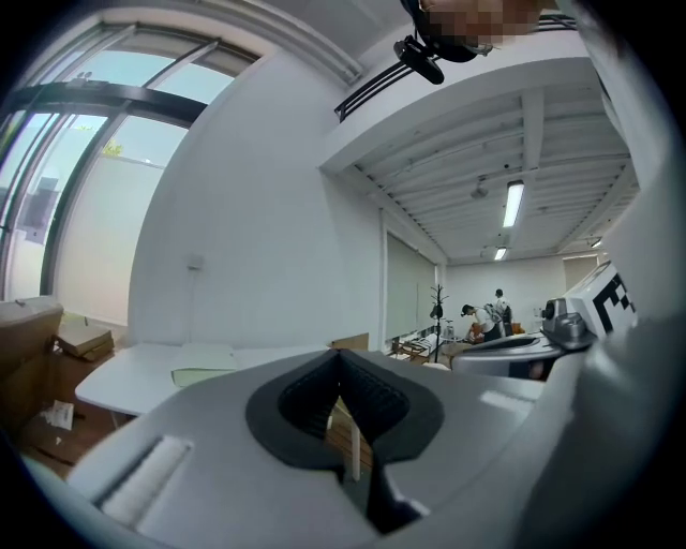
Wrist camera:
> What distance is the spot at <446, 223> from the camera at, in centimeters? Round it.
Around 299 cm
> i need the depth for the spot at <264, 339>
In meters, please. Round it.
Around 1.02 m
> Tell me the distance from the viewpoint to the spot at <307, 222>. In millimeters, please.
Around 1378 mm
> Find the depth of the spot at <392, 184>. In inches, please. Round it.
Around 85 in
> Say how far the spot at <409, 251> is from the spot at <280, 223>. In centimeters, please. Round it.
Around 311 cm
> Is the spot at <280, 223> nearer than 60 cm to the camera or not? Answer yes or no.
No
